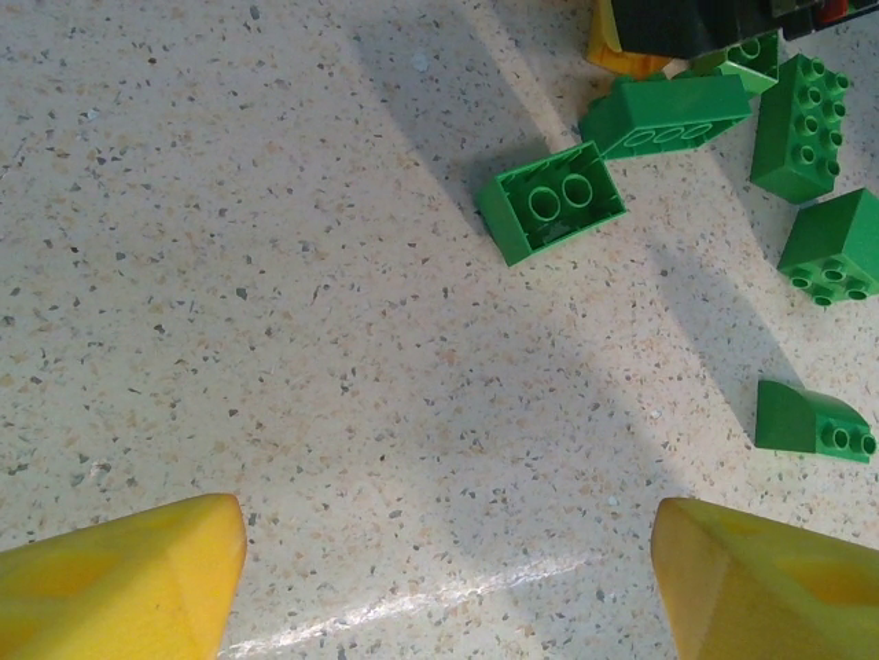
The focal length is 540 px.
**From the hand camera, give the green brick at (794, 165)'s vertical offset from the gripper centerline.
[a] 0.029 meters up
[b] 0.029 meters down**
[a] 0.029 meters up

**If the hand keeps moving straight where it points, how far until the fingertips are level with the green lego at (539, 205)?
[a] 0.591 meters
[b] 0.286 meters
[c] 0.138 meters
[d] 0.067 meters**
[c] 0.138 meters

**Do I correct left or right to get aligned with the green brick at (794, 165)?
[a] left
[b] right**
[b] right

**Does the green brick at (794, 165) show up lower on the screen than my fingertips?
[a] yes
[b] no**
[b] no

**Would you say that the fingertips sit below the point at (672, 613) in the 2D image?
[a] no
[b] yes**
[a] no

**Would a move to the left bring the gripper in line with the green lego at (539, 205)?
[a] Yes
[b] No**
[b] No

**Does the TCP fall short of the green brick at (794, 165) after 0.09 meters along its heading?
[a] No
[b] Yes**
[b] Yes

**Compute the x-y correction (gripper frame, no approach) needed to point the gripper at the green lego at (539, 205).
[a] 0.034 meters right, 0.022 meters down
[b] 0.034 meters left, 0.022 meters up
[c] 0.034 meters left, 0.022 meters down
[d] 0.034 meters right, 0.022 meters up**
[d] 0.034 meters right, 0.022 meters up

